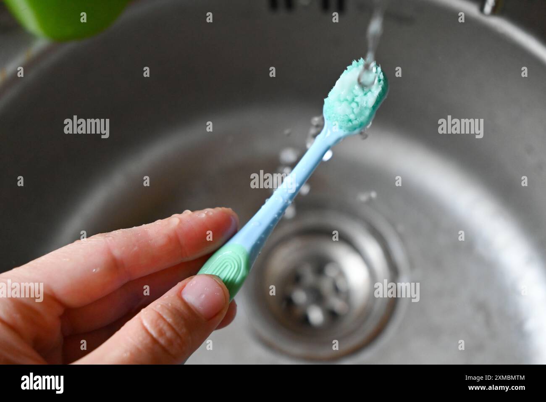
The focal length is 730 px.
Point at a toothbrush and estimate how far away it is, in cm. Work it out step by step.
Pixel: (337, 127)
Opposite edges: (220, 278), (379, 67)
Span in the image = sqrt((379 - 220)^2 + (278 - 67)^2) = 264 px
Physical span: about 9.1 cm
Distance = focal length * physical span / span in the image = 730 * 9.1 / 264 = 25.2 cm
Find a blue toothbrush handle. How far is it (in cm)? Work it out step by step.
Pixel: (265, 220)
Opposite edges: (220, 278), (330, 132)
Span in the image = sqrt((330 - 220)^2 + (278 - 132)^2) = 183 px
Physical span: about 6.3 cm
Distance = focal length * physical span / span in the image = 730 * 6.3 / 183 = 25.1 cm
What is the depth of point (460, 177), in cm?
31.9
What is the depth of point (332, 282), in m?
0.312
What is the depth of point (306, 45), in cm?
31.4
